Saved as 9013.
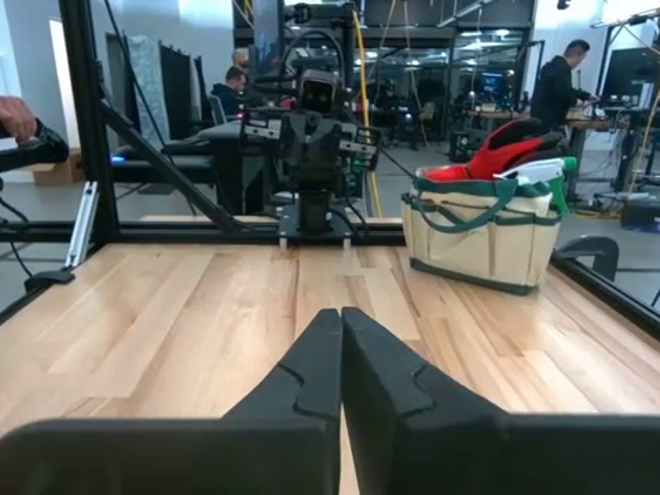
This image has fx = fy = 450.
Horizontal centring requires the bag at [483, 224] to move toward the left.
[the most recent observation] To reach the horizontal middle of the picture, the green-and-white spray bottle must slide left.
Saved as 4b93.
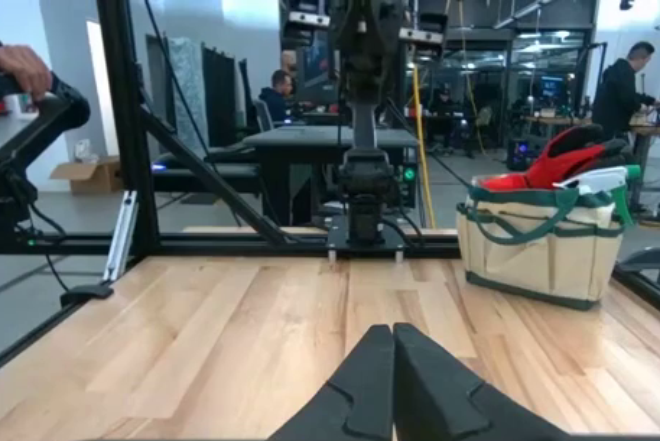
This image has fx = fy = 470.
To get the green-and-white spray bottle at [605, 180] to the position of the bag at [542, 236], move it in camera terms 7.5 centimetres left, 6.7 centimetres down and 0.5 centimetres forward.
